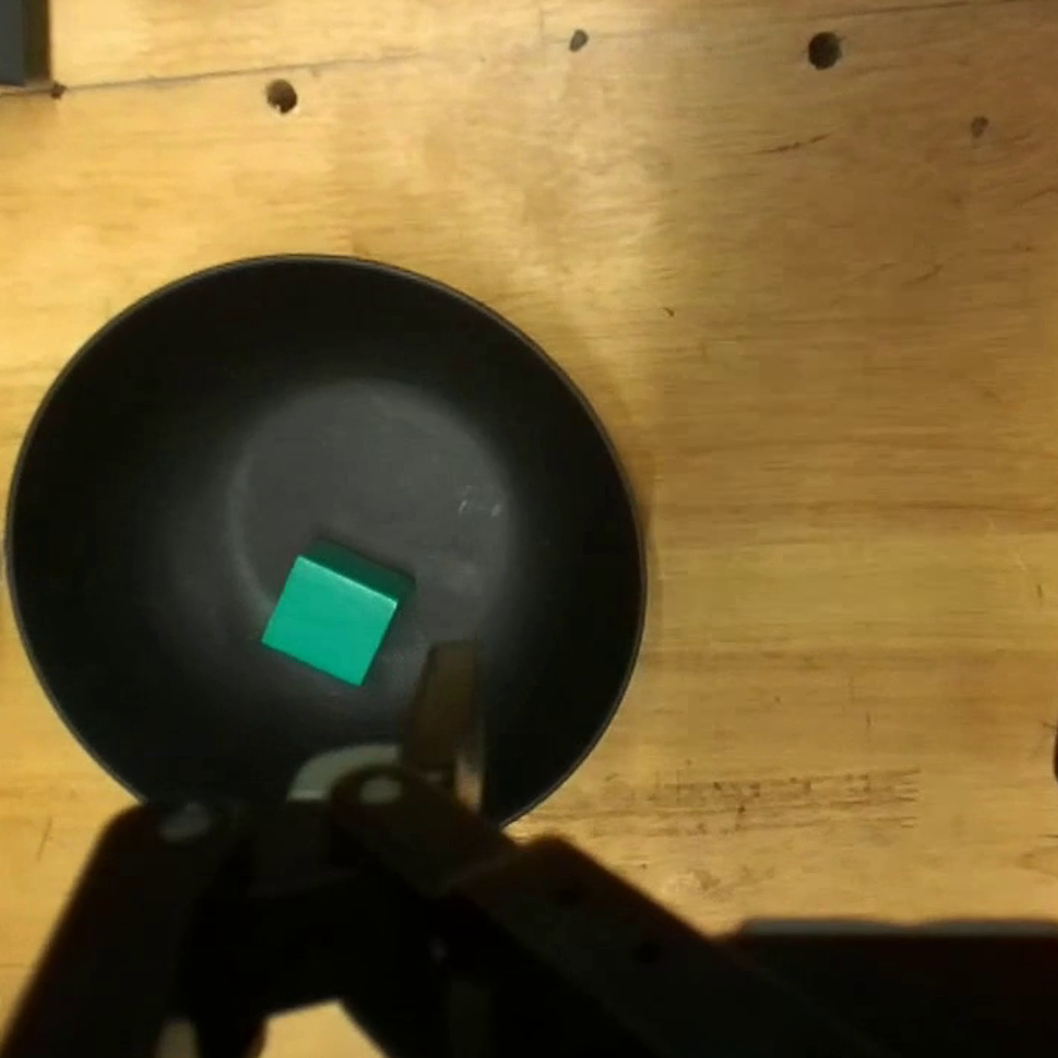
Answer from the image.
- width of the bowl in scene: 16.9 cm
- the green block physical width: 3.4 cm
- the bowl z distance from camera: 34.1 cm
